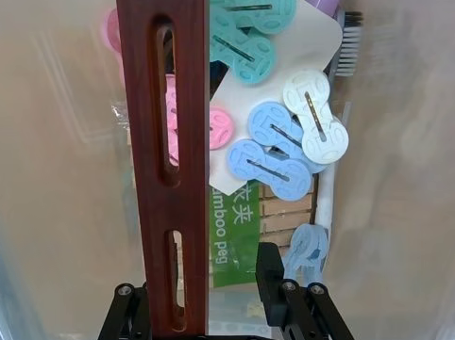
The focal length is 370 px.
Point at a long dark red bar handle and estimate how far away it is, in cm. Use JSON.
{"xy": [172, 194], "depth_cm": 9.6}
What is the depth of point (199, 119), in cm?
8.5
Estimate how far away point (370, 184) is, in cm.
26.2
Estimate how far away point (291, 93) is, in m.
0.21
